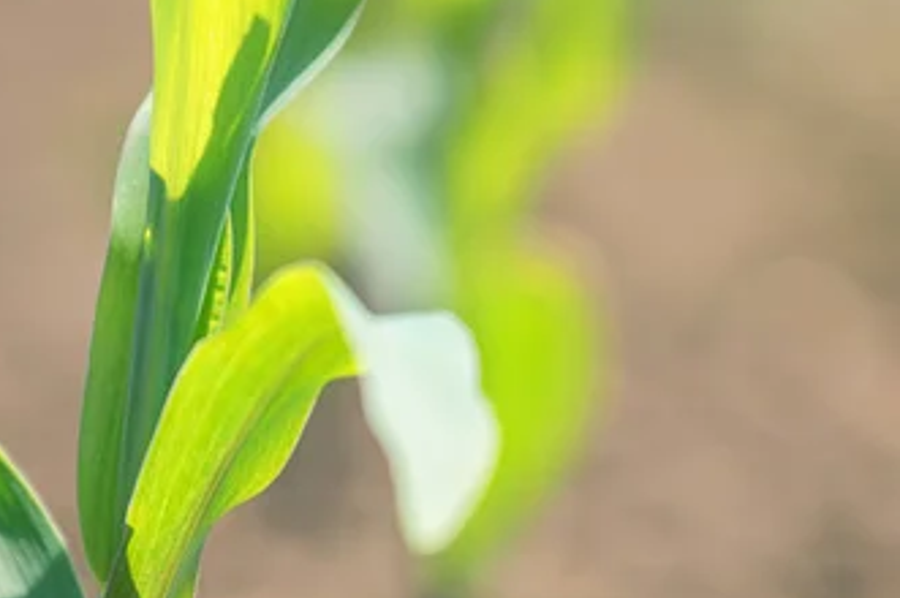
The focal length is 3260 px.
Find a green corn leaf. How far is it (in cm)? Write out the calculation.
Location: (120, 338)
Opposite edges: (93, 572), (148, 99)
Size in pixels = sqrt((148 - 93)^2 + (572 - 99)^2) = 476 px
True size: about 4.8 cm
Distance from the camera = focal length * true size / size in pixels = 3260 * 4.8 / 476 = 32.9 cm
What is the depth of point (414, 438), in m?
0.261
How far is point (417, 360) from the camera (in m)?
0.271
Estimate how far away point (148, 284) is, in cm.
32.6
